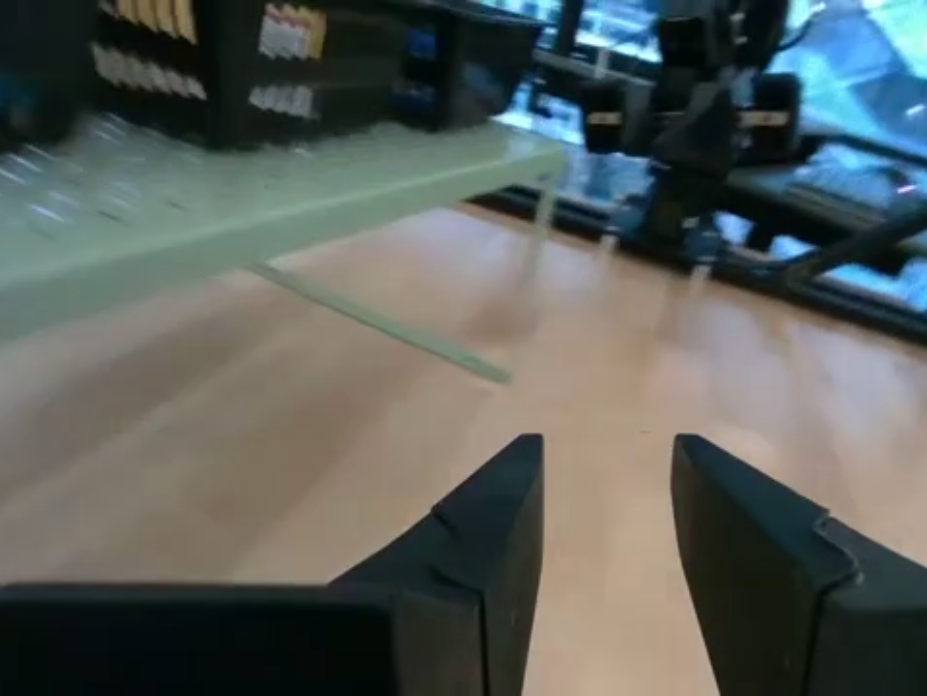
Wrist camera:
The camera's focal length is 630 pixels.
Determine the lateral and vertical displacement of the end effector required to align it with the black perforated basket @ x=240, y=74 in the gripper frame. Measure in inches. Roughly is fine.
Move the gripper 4 inches to the left and 3 inches up.
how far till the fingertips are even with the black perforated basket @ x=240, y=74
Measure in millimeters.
Around 103 millimeters forward.
